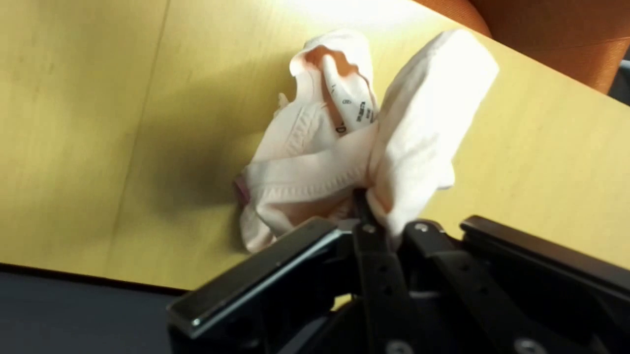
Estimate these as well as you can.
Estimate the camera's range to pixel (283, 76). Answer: 44.3 cm
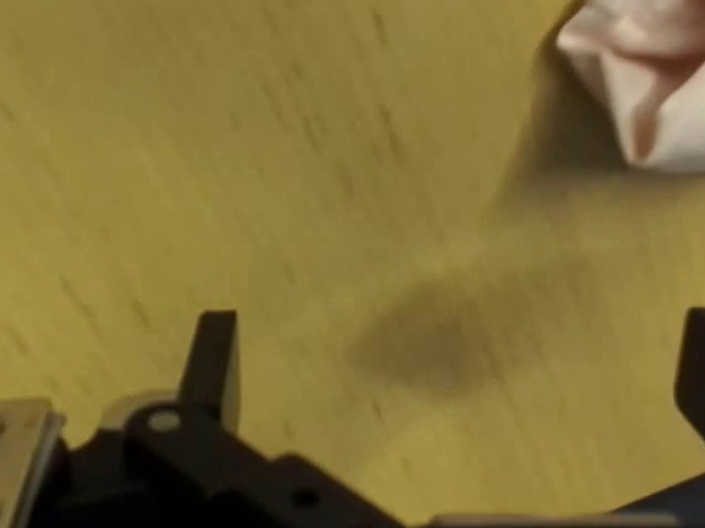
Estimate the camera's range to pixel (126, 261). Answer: 26.2 cm
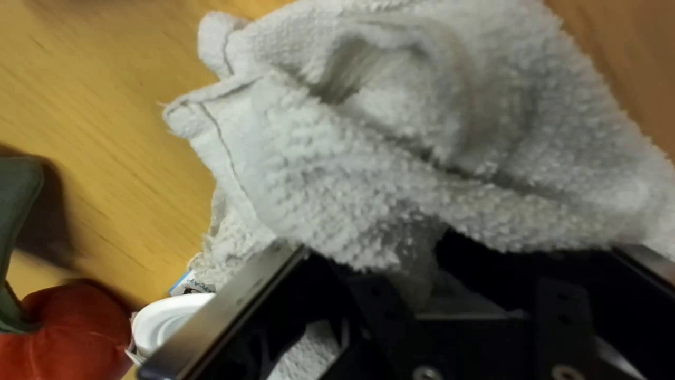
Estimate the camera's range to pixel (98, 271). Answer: 25.6 cm
